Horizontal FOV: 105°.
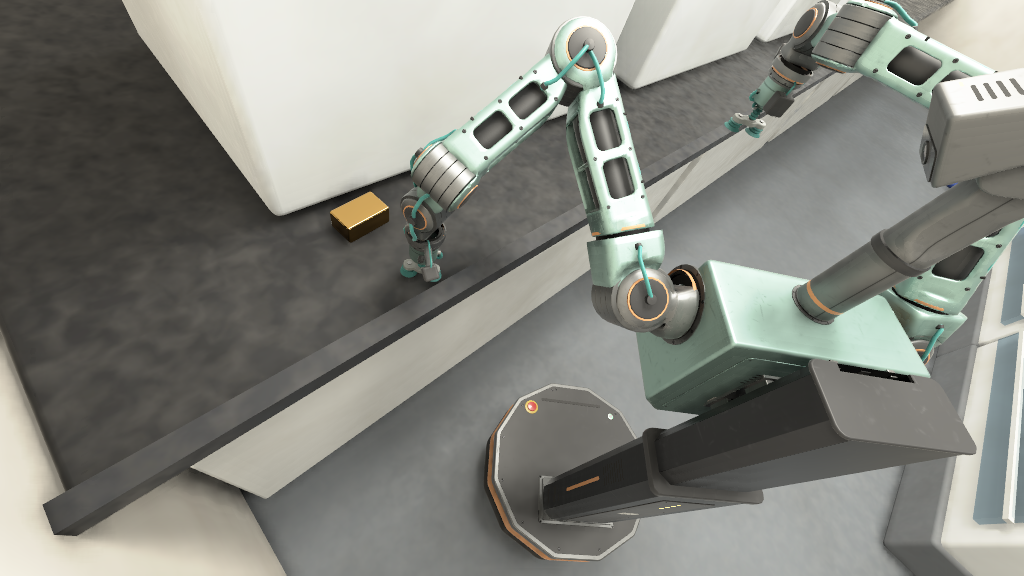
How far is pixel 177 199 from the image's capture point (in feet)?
2.495

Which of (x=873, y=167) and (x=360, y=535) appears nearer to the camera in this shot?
(x=360, y=535)

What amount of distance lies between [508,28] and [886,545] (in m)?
2.489

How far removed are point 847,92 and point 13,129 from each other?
22.300 feet

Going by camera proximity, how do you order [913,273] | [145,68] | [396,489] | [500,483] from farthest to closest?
[396,489]
[500,483]
[145,68]
[913,273]

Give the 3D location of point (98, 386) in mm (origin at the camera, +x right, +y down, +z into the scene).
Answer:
(-593, 141, 567)

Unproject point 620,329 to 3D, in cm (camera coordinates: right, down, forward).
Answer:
(55.6, 21.3, 202.8)

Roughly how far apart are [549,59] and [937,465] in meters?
2.579

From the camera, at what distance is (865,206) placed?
3368mm

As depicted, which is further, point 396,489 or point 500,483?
point 396,489

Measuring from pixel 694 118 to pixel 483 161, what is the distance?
1239mm

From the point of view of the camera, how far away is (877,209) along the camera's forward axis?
11.124 ft

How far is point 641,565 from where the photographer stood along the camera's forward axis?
4.795 ft

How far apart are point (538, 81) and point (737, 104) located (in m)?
1.459

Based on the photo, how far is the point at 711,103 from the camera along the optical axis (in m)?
1.561

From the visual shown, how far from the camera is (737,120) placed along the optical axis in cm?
77.8

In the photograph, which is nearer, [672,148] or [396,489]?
[672,148]

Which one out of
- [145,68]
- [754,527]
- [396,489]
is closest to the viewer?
[145,68]

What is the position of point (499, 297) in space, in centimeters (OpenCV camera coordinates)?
(-4.4, 3.3, 137.8)

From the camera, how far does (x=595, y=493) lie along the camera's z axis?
36.09 inches

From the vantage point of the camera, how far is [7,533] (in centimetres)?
39.3

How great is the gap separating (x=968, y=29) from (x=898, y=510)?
20.277 ft

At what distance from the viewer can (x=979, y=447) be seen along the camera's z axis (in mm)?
1774
